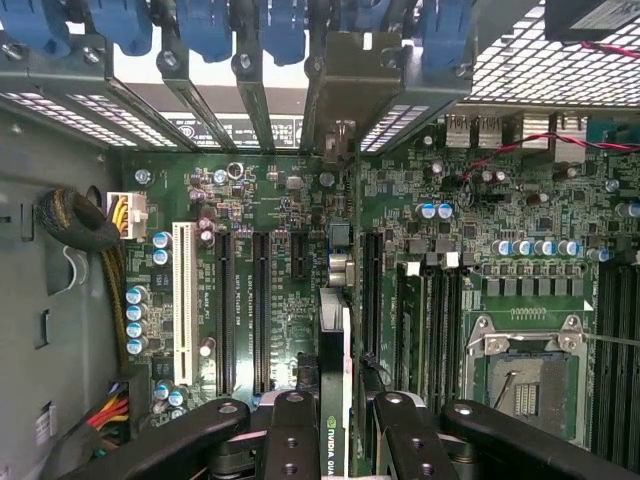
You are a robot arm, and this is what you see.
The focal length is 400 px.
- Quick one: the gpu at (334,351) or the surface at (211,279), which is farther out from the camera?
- the surface at (211,279)
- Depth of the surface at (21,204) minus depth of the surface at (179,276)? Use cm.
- about -6.2cm
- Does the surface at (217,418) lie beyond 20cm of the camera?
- no
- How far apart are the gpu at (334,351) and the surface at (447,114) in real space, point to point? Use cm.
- about 14.2cm
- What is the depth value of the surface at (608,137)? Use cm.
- about 22.8cm
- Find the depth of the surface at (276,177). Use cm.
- about 21.8cm
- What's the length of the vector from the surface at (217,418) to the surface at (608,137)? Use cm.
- about 25.8cm
